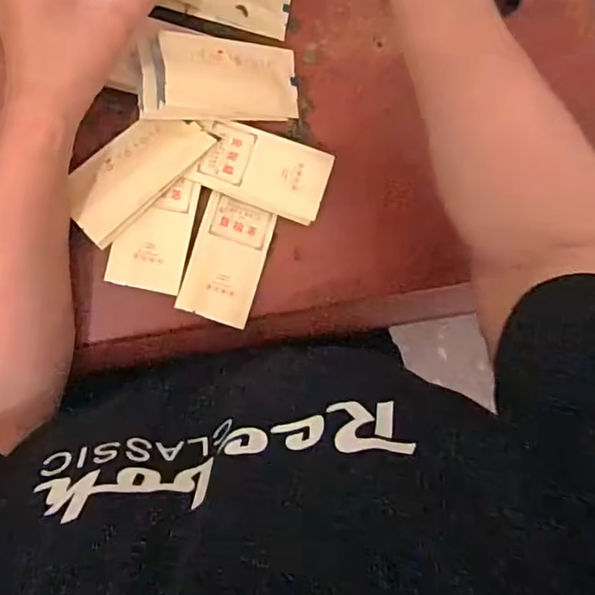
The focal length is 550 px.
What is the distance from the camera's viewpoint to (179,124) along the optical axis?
1.242 ft

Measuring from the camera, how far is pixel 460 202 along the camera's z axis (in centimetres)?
36.0

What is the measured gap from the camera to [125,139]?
0.371m

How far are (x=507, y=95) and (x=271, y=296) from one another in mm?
205

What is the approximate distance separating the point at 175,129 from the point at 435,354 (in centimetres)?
32.4

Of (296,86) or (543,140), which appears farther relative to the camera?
(296,86)

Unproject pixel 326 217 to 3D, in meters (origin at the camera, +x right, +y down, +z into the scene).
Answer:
(0.020, -0.061, 0.416)

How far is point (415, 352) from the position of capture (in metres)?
0.561

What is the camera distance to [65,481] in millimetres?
255

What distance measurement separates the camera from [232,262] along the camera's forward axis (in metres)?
0.391

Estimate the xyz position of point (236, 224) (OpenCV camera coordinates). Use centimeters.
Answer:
(-4.6, -5.4, 39.7)

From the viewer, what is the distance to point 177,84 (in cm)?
34.4

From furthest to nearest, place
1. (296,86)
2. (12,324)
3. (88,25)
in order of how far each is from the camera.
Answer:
(296,86), (12,324), (88,25)

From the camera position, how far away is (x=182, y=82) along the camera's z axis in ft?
1.135

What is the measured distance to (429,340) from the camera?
55.3cm

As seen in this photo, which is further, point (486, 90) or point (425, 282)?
point (425, 282)

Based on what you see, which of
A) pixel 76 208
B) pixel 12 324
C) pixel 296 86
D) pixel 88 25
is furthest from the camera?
pixel 296 86

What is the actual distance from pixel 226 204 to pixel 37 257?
0.139 meters

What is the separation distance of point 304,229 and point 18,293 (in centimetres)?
20.4

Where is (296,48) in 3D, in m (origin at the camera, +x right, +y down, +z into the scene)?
(-0.002, -0.188, 0.408)

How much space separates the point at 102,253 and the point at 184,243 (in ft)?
0.194

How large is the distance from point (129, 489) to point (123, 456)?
0.021 metres

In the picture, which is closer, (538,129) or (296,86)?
(538,129)
